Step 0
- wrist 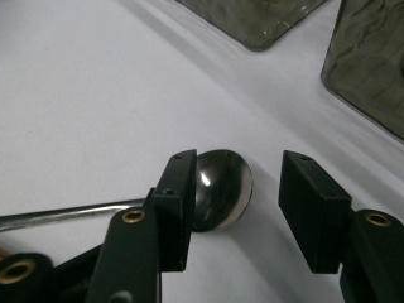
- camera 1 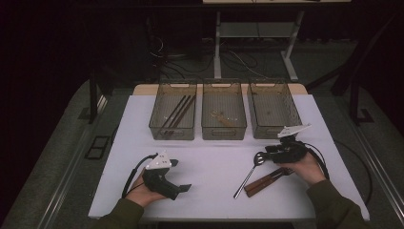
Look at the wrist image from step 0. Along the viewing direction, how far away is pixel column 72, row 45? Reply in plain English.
20.5 centimetres, roughly.

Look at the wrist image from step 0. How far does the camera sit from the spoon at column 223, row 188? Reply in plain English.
It's about 8.7 centimetres away.

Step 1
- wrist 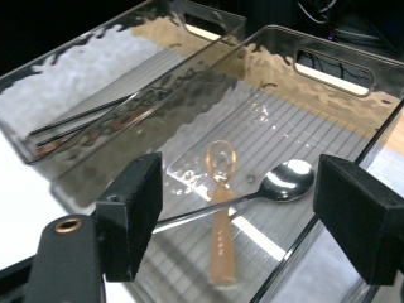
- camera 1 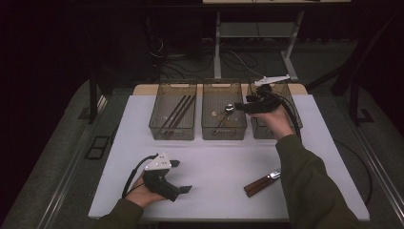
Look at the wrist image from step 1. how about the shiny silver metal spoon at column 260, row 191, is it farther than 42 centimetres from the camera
No.

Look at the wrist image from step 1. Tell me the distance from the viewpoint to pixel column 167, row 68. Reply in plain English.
39.5 centimetres.

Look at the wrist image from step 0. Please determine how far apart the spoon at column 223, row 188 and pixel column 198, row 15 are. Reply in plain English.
Around 14.7 centimetres, point to point.

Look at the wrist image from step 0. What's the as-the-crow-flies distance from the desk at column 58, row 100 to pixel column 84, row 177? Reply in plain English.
It's about 6.4 centimetres.

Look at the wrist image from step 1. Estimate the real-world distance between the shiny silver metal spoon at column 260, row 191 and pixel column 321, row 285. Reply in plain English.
8.7 centimetres or so.

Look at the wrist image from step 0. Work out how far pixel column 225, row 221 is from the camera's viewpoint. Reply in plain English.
Approximately 9.0 centimetres.

